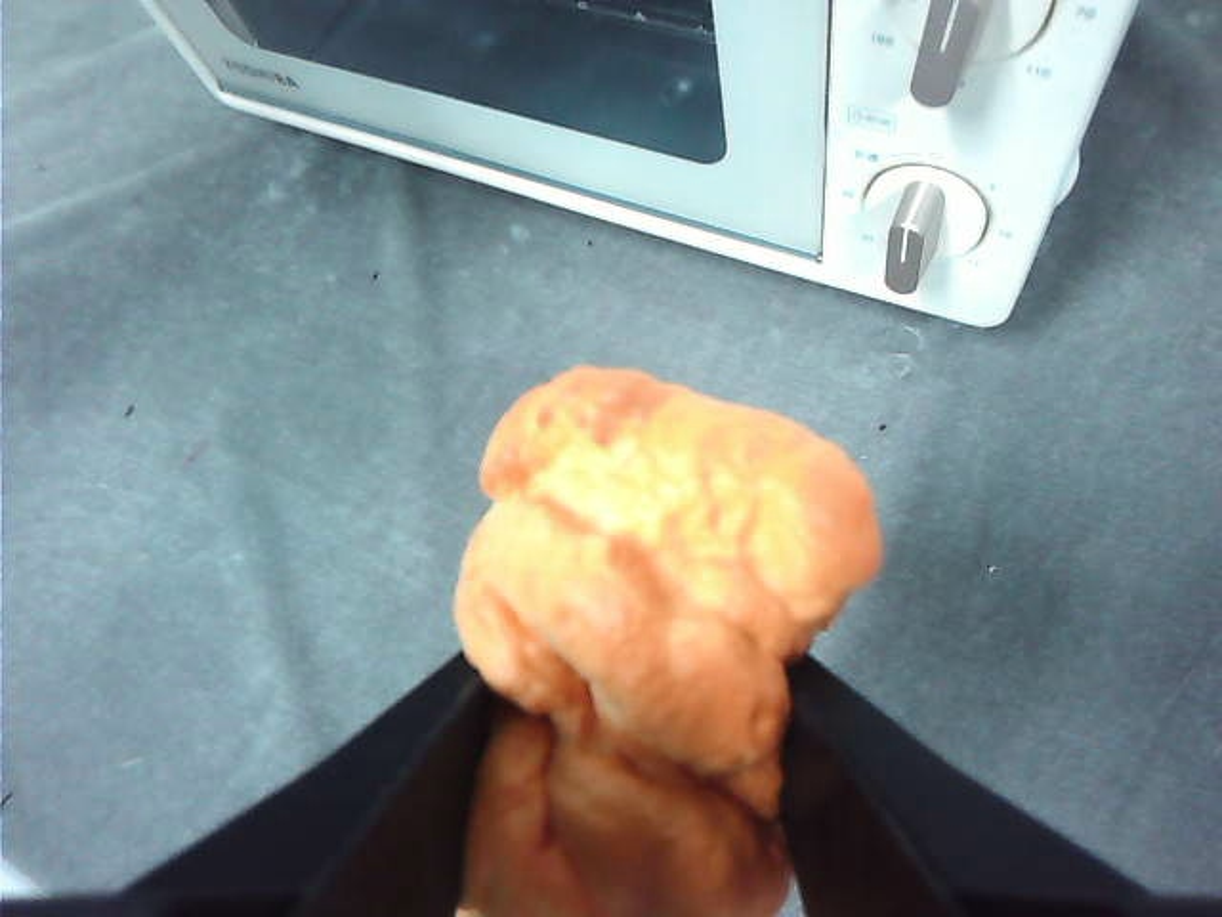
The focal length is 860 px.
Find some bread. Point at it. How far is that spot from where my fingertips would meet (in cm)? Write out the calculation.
Where the fingertips would meet: pixel (633, 662), depth ≈ 12.3 cm
Bread: pixel (669, 553), depth ≈ 9.9 cm
Forward = object depth - fingertip depth = 9.9 - 12.3 = -2.4 cm
Right of the fingertips ≈ 0.4 cm
Down from the fingertips ≈ -1.8 cm
Total distance = √(forward² + right² + down²) = √((-2.4)² + 0.4² + (-1.8)²) = 3.0 cm
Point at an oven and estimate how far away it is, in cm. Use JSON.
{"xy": [766, 172], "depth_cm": 27.5}
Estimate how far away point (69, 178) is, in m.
0.45
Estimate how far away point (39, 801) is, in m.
0.32
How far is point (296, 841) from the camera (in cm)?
7.3
